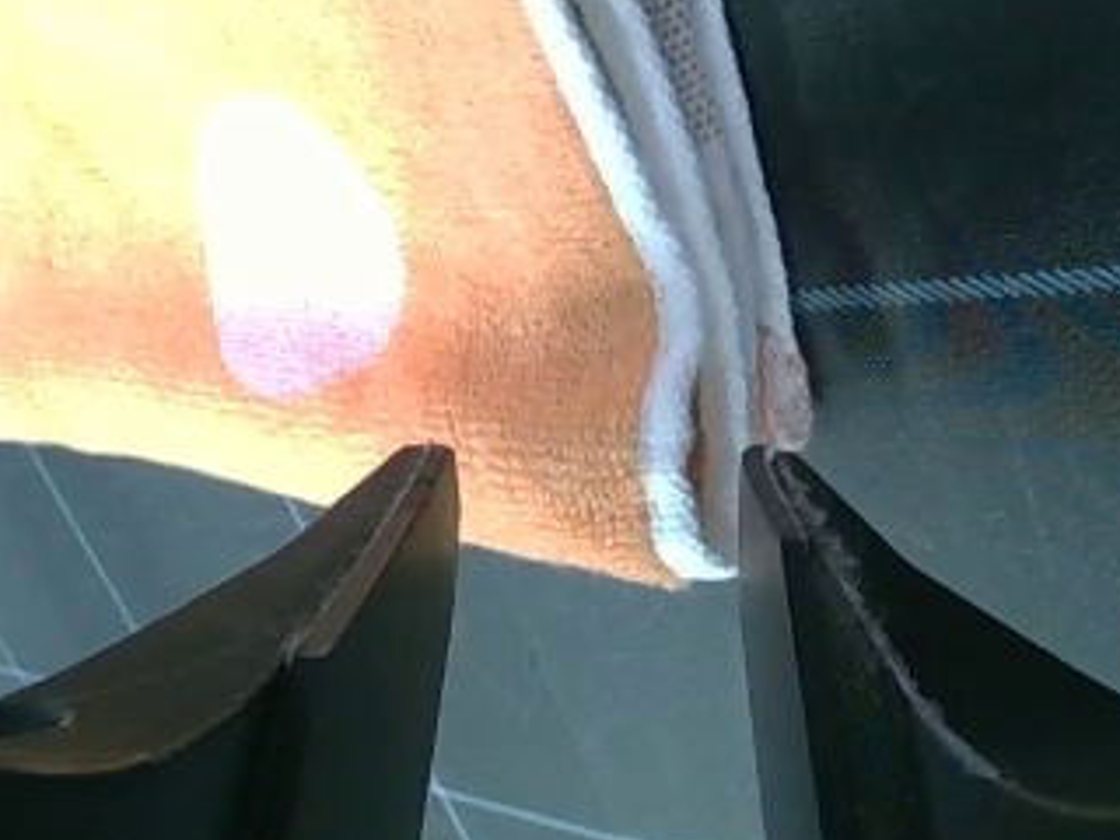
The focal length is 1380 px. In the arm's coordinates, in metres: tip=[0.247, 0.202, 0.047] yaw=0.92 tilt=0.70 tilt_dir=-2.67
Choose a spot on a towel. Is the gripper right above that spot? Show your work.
Towel: at (194, 152)
Spot straight below the gripper: (637, 451)
Offset right in the picture ~ -0.084 m
Offset up in the picture ~ 0.009 m
Picture right, in the arm's axes = (cos(yaw), sin(yaw)) = (cos(0.92), sin(0.92)) = (0.606, 0.796)
Picture up, in the arm's axes = (-sin(yaw), cos(yaw)) = (-0.796, 0.606)
Move = offset right * picture right + offset up * picture up = -0.084 * (0.606, 0.796) + 0.009 * (-0.796, 0.606) = (-0.058, -0.061) m
New position = tip + move = (0.247, 0.202) + (-0.058, -0.061) = (0.189, 0.141) m
Length of the move = sqrt((-0.058)**2 + (-0.061)**2) = 0.084 m
Lined up (within 0.02 m)? 0.084 >= 0.02, so no
